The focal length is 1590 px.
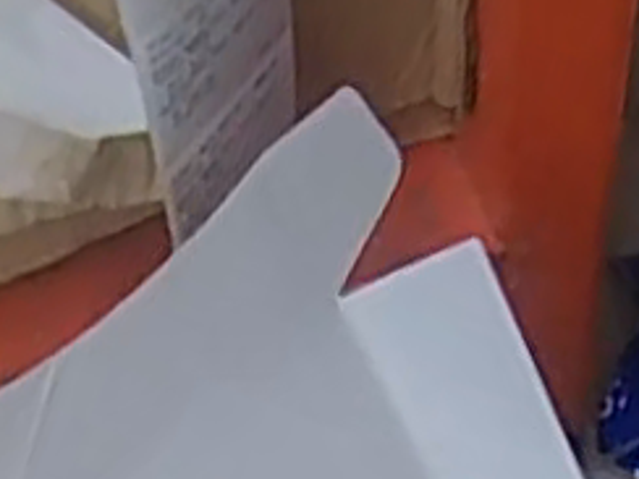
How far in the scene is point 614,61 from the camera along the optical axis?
48.7cm

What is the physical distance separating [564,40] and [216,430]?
0.215m

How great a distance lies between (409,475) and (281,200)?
68 millimetres

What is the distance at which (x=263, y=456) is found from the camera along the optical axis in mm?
315

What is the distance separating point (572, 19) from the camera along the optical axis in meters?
0.467

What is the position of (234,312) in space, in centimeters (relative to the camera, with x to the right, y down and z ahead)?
(-1.6, 1.4, 30.8)

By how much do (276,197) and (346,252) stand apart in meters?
0.020

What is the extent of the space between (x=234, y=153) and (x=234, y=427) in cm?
12.1

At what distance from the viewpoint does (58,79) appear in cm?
38.3

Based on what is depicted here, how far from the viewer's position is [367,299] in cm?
32.7

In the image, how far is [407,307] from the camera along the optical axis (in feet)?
1.092

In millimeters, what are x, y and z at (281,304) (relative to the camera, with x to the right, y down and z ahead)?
(-7, 13, 316)

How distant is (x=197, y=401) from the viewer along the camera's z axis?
303 mm

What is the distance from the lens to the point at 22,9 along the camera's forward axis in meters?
0.375

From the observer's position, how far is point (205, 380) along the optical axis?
304 millimetres

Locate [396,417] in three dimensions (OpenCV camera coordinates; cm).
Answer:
(1.6, 3.8, 33.4)
